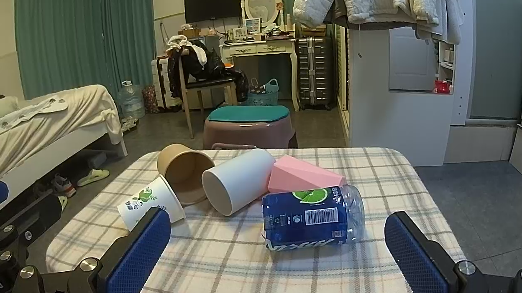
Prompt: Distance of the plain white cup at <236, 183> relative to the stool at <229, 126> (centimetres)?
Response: 56.3 cm

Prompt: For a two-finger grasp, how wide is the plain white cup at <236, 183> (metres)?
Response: 0.065 m

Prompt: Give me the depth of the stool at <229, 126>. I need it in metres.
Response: 0.876 m

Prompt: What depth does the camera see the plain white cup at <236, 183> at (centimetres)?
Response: 33.3 cm

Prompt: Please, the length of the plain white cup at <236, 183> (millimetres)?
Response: 105 mm

